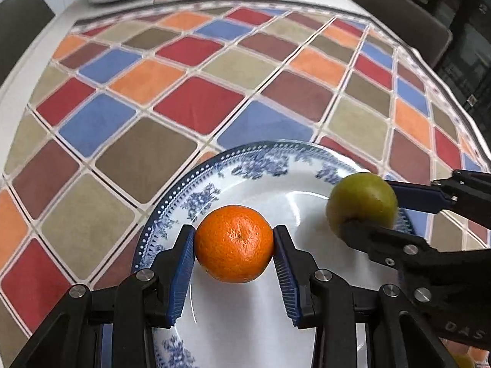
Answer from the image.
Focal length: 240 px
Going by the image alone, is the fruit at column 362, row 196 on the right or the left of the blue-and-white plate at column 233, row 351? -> right
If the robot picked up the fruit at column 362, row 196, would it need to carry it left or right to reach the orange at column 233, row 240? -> left
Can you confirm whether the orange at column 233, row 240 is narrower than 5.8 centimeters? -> Yes
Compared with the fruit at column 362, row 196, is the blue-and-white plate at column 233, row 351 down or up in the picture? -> down
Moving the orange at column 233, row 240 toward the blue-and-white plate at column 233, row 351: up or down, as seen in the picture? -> down
